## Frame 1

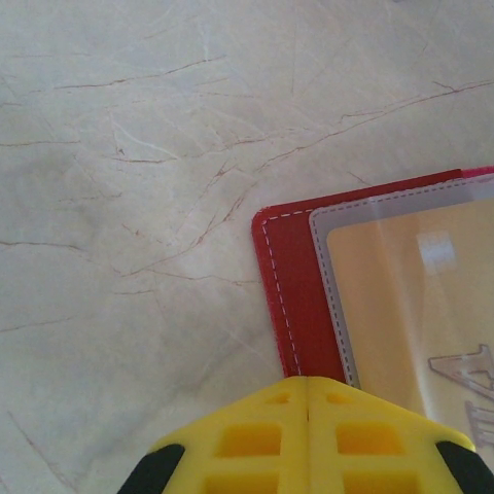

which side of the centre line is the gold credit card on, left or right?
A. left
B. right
B. right
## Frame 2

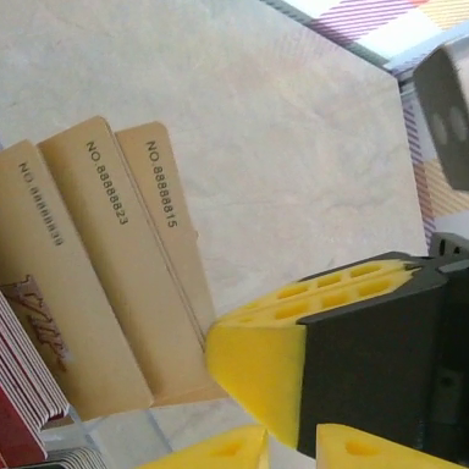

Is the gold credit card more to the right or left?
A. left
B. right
A. left
